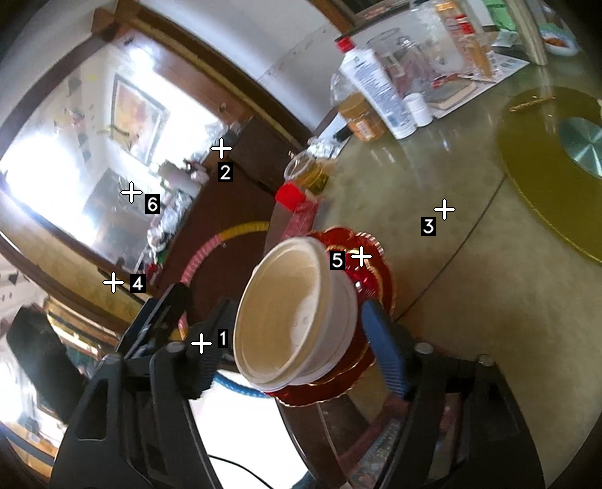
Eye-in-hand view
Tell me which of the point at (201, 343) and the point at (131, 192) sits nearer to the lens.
The point at (201, 343), by the look of it.

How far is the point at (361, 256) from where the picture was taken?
Its depth is about 23 cm.

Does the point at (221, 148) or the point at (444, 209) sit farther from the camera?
That's the point at (221, 148).

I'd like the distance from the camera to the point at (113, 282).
Approximately 76 cm.

